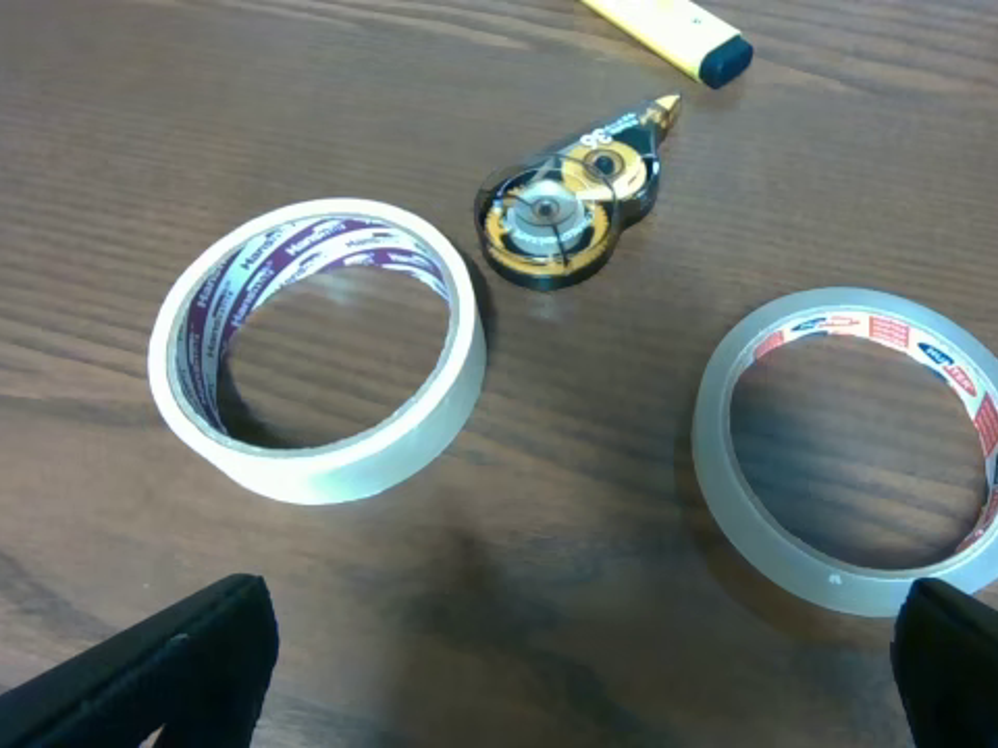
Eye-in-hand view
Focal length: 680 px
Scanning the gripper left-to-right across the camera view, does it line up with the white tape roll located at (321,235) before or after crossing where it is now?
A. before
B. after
A
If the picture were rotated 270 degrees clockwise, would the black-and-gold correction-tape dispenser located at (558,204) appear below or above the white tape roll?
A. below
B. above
B
